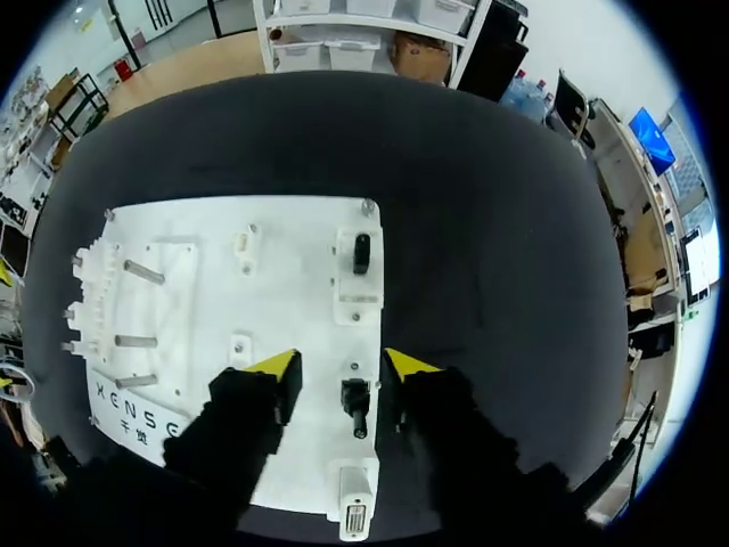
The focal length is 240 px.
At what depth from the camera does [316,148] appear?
0.200 meters

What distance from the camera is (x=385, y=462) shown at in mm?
132

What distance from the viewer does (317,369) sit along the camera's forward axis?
0.472 ft

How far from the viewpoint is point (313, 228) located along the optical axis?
17.1 cm

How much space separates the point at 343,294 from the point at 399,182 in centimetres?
11.3

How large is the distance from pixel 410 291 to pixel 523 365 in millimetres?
127

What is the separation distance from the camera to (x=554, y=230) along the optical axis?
0.198 metres

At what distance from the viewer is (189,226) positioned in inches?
6.57

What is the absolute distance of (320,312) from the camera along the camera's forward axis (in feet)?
0.507

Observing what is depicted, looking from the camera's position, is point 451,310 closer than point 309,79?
Yes

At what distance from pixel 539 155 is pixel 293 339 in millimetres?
371

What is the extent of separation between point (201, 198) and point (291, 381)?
0.173m

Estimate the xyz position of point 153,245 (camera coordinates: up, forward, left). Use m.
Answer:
(0.018, 0.155, 0.170)

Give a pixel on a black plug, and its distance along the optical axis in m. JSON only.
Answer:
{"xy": [357, 405], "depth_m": 0.107}

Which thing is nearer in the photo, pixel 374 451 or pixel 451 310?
pixel 374 451

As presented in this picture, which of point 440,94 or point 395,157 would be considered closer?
point 395,157

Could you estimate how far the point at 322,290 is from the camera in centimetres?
15.9

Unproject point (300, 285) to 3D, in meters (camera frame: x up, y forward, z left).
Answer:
(-0.013, 0.159, 0.034)
